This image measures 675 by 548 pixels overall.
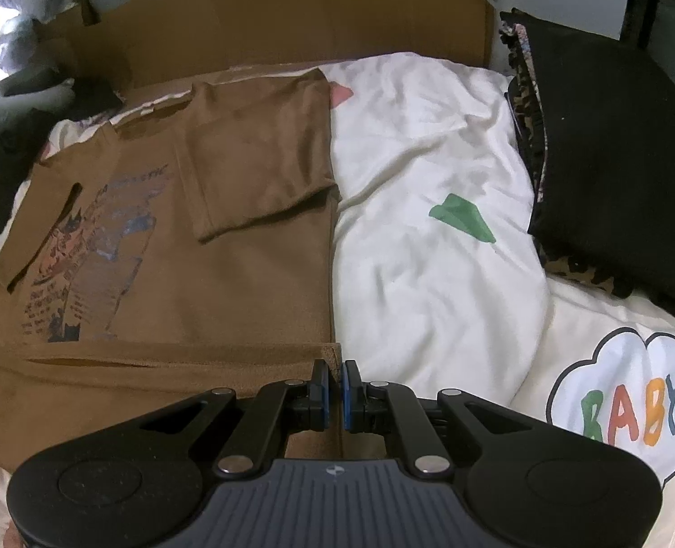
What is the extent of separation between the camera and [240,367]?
0.17 meters

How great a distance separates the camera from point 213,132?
0.35 meters

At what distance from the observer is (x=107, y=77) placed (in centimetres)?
57.4

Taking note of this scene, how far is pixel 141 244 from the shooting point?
0.911ft

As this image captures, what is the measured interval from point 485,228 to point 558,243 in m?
0.06

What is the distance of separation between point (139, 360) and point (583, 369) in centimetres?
28.7

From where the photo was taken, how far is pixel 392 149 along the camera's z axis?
0.942ft

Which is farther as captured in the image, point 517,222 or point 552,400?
point 517,222

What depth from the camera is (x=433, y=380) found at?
19.0cm

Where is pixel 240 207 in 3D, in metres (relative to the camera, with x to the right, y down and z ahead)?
(-0.083, -0.058, 0.276)

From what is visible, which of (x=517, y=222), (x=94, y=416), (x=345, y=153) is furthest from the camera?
(x=345, y=153)

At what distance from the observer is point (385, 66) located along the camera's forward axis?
363mm

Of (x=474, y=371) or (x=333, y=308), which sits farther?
(x=333, y=308)

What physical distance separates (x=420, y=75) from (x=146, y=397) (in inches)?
16.35

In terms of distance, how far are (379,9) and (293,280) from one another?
403 mm

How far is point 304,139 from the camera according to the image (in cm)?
30.5

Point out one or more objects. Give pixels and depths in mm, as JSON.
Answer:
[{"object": "white bed sheet", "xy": [430, 253], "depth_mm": 234}]

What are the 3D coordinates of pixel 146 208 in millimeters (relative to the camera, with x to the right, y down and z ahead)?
(-198, -70, 303)
